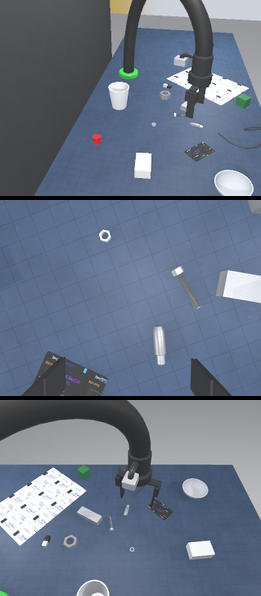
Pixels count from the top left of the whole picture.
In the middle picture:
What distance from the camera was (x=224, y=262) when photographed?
0.24 meters

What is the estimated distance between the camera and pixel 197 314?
9.43 inches

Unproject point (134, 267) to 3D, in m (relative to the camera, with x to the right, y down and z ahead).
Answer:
(0.006, -0.038, 0.238)

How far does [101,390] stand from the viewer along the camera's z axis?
0.24m

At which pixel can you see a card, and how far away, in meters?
(76, 378), 0.244 meters

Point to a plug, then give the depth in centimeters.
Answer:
(159,344), 22.7 centimeters

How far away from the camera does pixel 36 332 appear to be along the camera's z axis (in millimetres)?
243

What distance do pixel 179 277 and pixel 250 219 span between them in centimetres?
11.4

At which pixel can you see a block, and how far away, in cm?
(240, 287), 21.8 cm

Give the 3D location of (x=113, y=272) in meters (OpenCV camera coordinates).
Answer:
(-0.021, -0.032, 0.238)

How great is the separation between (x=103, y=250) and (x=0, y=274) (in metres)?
0.14

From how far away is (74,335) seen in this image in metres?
0.24

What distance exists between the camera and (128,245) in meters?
0.24

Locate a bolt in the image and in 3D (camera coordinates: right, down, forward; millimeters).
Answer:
(186, 286), at (67, -14, 229)

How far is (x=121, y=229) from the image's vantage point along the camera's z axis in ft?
0.77

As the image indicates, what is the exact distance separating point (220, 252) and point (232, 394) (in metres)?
0.18

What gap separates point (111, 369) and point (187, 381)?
3.89 inches

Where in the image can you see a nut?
[103, 232]

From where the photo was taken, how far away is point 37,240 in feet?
0.78
